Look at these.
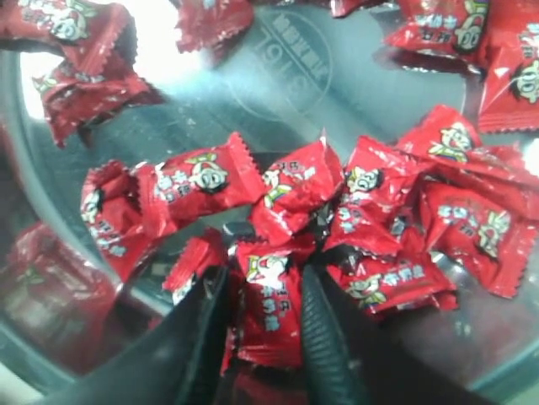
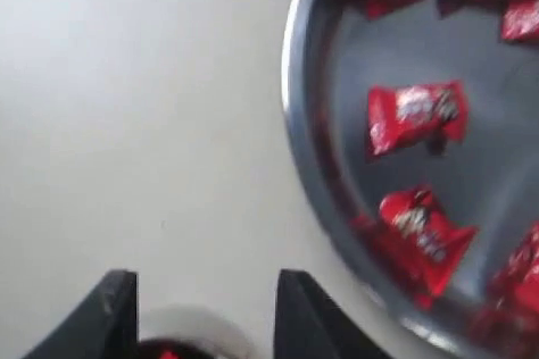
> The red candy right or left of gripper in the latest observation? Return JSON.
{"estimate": "right"}
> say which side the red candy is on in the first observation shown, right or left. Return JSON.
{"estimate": "right"}
